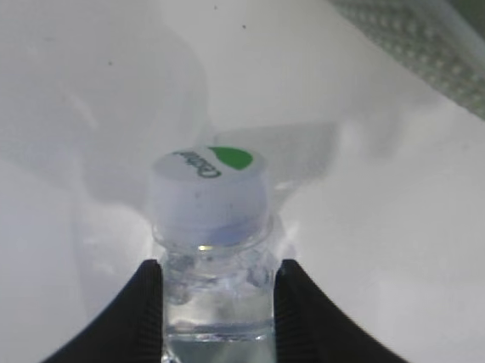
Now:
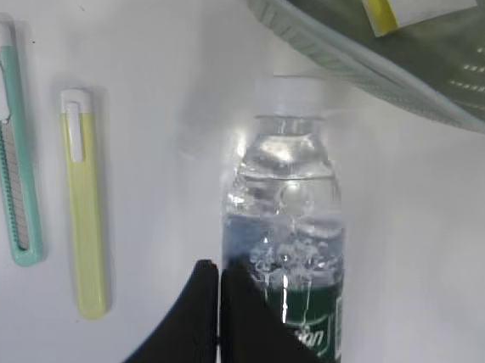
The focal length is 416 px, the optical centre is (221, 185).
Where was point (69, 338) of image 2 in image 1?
out of view
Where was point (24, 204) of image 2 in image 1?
out of view
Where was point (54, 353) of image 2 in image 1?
out of view
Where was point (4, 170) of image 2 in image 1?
out of view
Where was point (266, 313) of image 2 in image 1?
on the gripper
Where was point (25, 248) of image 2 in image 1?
out of view
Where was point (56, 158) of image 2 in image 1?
out of view
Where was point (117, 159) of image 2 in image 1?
out of view
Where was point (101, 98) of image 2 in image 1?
out of view
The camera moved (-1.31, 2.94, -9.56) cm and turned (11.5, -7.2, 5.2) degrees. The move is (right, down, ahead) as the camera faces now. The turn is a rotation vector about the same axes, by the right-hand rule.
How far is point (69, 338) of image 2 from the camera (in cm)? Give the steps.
In image 1: out of view, so can't triangulate
Estimated depth ≈ 24.5 cm
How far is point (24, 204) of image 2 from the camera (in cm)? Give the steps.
In image 1: out of view, so can't triangulate
Estimated depth ≈ 22.3 cm
